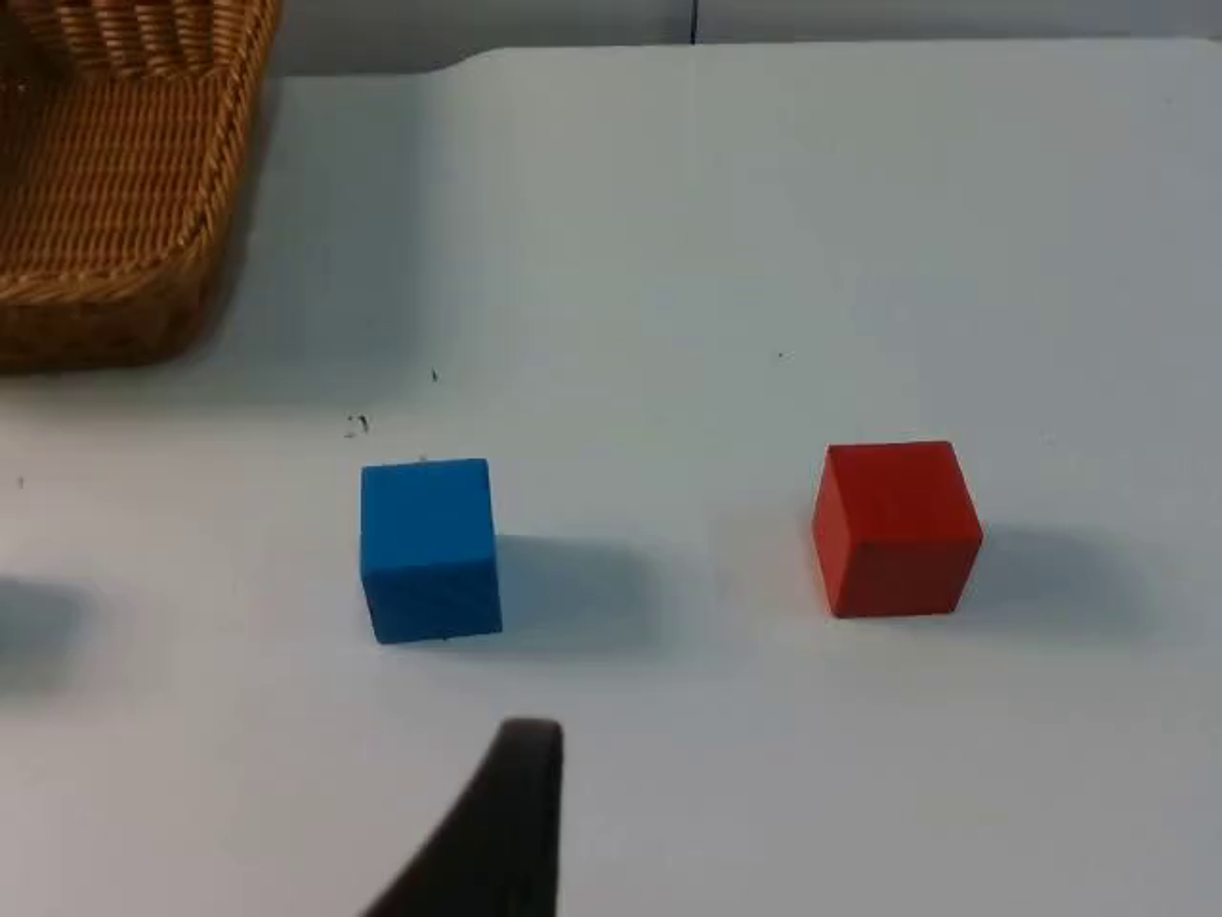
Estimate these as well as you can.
For the blue cube at <428, 547>, the width is 49 mm.
In the real world, the longest dimension of the blue cube at <428, 547> is about 69 mm.
Out of the blue cube at <428, 547> and the basket at <117, 211>, closest to the camera is the blue cube.
The distance from the camera to the red cube at <896, 528> is 434 mm.
